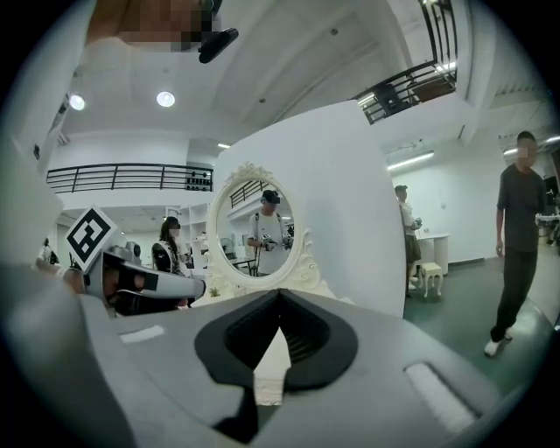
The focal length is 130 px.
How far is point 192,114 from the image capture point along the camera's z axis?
333.5cm

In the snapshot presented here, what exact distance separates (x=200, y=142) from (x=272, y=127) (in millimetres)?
4341

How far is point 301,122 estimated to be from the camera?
3.385ft

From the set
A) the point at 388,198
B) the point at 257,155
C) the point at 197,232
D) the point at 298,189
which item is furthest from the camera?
the point at 197,232

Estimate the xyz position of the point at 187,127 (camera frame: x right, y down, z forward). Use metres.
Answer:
(-3.207, -3.362, 3.401)

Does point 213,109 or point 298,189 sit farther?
point 213,109

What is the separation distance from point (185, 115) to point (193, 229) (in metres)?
4.38

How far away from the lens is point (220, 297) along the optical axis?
595 mm

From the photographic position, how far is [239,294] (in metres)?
0.61

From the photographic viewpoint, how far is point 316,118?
91.3cm

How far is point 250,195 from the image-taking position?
2.595 feet

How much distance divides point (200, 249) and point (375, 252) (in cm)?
257.0

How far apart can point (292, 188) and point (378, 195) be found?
0.66m

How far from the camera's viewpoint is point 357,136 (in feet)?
2.31

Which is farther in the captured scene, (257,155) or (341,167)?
(257,155)

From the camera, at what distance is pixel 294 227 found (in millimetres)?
692

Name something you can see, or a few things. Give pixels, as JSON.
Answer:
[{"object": "mirror", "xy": [262, 232]}]

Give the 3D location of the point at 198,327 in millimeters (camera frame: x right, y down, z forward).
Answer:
(-38, 48, 46)
